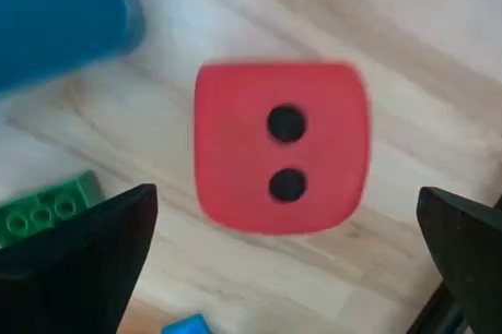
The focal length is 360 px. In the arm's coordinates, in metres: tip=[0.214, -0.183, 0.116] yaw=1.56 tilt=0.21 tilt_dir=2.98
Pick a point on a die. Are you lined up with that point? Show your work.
Die: pixel (282, 146)
Where the gripper would land: (276, 165)
Error right in the image ≈ 0.002 m
Error up in the image ≈ 0.009 m
Image right, in the arm's axes = (cos(yaw), sin(yaw)) = (cos(1.56), sin(1.56)) = (0.011, 1.000)
Image up, in the arm's axes = (-sin(yaw), cos(yaw)) = (-1.000, 0.011)
Move = error right × image right + error up × image up = 0.002 × (0.011, 1.000) + 0.009 × (-1.000, 0.011) = (-0.009, 0.002) m
Target = tip + move = (0.214, -0.183) + (-0.009, 0.002) = (0.205, -0.181) m
Distance to move = √((-0.009)² + 0.002²) = 0.009 m
Lined up (within 0.02 m)? 0.009 < 0.02, so yes
